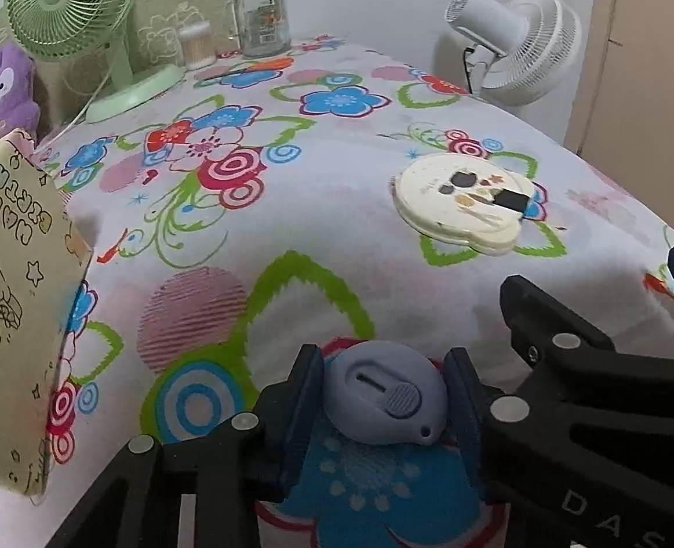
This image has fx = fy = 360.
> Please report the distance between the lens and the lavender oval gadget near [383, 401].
about 10.7 centimeters
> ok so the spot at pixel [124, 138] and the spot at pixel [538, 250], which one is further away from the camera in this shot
the spot at pixel [124, 138]
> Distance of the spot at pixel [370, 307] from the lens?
about 14.7 centimeters
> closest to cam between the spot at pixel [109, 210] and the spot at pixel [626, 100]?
the spot at pixel [109, 210]
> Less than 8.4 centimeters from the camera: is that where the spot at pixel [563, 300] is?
no
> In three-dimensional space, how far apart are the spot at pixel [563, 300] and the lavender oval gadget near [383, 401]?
about 9.6 centimeters
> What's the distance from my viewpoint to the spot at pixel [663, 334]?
about 11.3 centimeters
